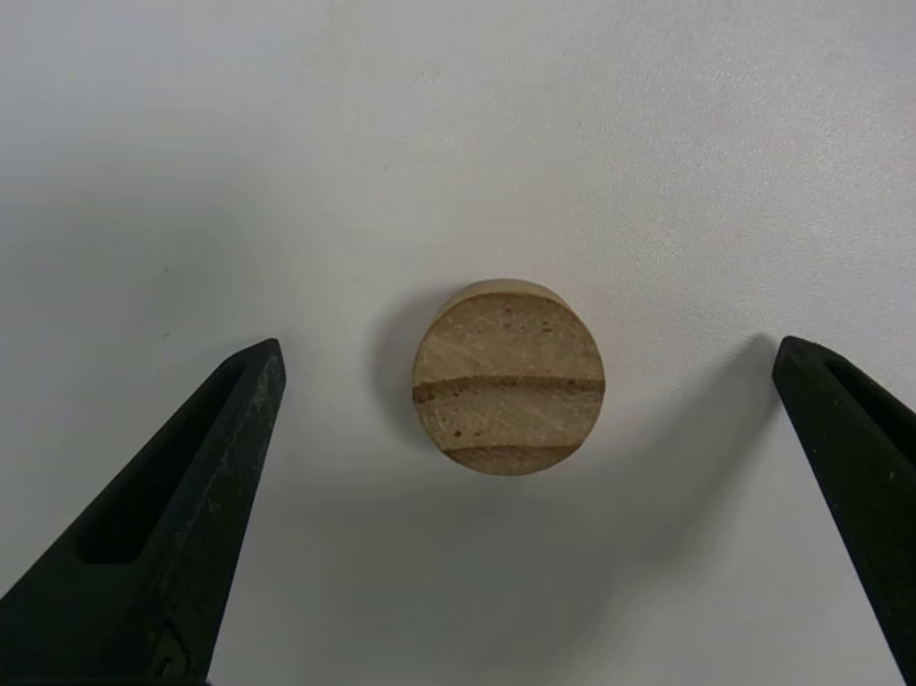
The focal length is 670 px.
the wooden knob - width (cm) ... 3.2
